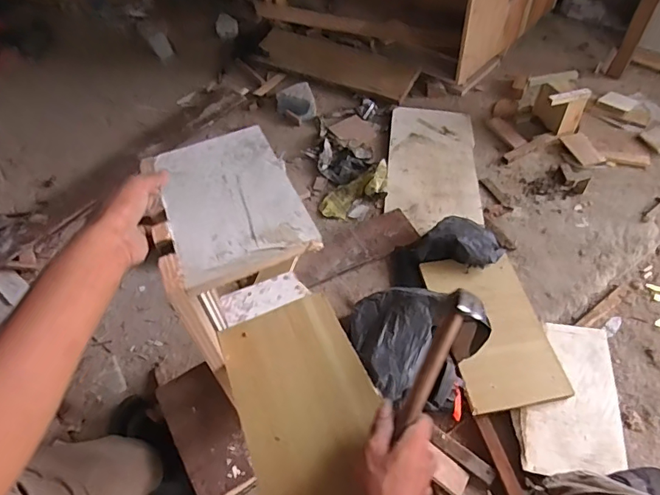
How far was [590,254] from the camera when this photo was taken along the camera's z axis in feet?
3.900

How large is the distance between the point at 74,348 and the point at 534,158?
1.367 meters

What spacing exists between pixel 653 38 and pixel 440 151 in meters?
1.017

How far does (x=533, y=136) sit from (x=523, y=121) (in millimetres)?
77

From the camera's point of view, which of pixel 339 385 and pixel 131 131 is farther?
pixel 131 131

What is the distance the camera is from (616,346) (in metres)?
1.075

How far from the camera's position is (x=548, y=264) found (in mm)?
1181

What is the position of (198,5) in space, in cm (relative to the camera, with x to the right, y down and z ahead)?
(-59.2, -109.3, 208.8)

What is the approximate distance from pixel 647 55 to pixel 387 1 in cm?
100.3

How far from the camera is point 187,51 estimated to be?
195.1 cm

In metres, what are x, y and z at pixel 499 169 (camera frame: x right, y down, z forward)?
(0.511, -0.236, 1.400)

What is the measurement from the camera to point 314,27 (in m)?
1.893

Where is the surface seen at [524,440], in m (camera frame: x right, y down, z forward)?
(0.391, 0.388, 0.931)

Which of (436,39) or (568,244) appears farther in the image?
(436,39)

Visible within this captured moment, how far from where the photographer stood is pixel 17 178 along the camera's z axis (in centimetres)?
151.5

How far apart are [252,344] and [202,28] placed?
1836 millimetres

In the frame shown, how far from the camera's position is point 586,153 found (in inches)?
54.45

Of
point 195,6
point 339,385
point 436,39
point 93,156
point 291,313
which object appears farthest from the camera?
point 195,6

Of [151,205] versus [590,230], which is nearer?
[151,205]

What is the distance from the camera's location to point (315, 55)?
5.818ft

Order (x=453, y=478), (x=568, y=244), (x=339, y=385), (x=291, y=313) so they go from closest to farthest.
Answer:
(x=339, y=385) → (x=291, y=313) → (x=453, y=478) → (x=568, y=244)

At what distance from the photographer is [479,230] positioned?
1.133m

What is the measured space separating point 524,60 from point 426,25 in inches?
16.46
